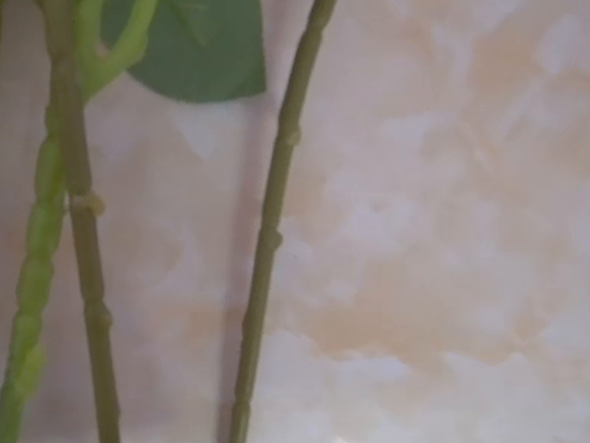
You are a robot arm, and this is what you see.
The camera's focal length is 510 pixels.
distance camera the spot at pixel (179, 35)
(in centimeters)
approx. 10.1 centimeters

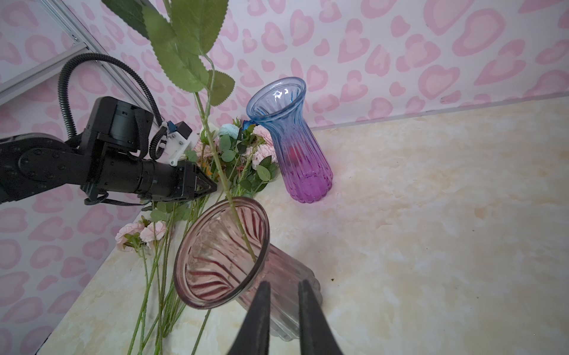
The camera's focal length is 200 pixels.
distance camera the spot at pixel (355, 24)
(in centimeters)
approx. 41.0 centimeters

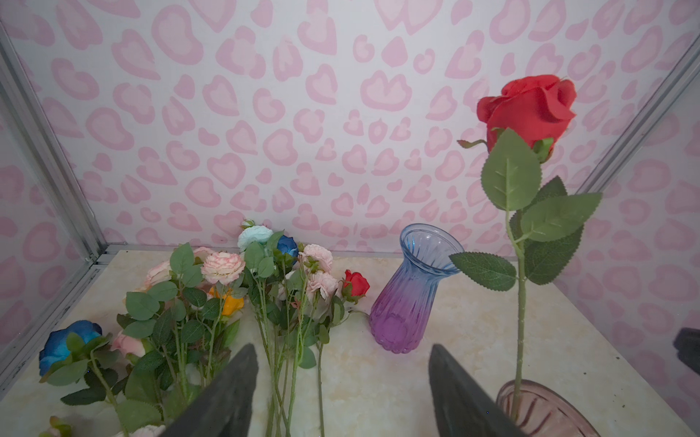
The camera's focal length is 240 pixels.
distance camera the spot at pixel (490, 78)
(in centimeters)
approx. 48.0 centimeters

